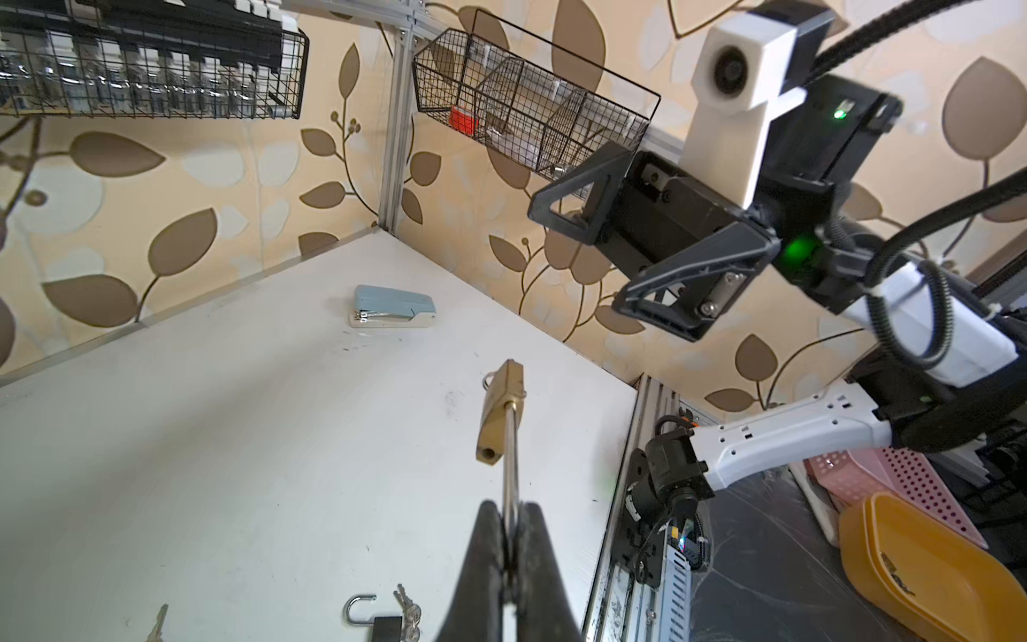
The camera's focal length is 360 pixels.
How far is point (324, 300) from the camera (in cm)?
65.8
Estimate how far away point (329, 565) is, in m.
0.39
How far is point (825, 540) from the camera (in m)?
0.63
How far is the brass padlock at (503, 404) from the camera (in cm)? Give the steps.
Physical size ~ 3.8 cm
Endpoints: (494, 463), (510, 359)
Size in the image = sqrt((510 - 494)**2 + (463 - 359)**2) = 105 px
Distance = focal length * physical size / size in the image = 360 * 3.8 / 105 = 13.0 cm
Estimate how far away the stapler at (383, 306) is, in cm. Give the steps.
Physical size ~ 13.8 cm
Endpoints: (354, 306), (434, 306)
Size in the image = 434 - 354 = 80 px
Distance = focal length * physical size / size in the image = 360 * 13.8 / 80 = 62.1 cm
